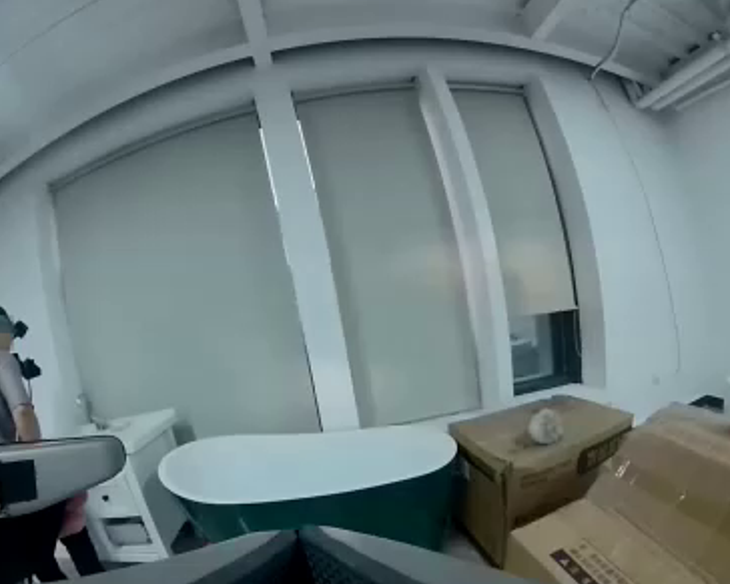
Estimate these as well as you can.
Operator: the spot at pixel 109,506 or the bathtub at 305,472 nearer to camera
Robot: Pretty sure it's the spot at pixel 109,506.
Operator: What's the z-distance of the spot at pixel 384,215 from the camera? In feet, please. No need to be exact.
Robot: The camera is 6 feet from the spot at pixel 384,215.
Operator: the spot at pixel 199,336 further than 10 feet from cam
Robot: no
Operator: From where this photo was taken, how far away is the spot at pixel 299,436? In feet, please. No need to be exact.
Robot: Looks like 5 feet.
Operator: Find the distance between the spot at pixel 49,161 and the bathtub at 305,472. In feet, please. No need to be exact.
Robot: Estimated: 9 feet.
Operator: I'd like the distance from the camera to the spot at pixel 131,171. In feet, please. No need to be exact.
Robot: Estimated at 6 feet.
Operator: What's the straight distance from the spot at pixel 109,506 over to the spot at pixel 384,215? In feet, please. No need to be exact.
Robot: Approximately 7 feet.
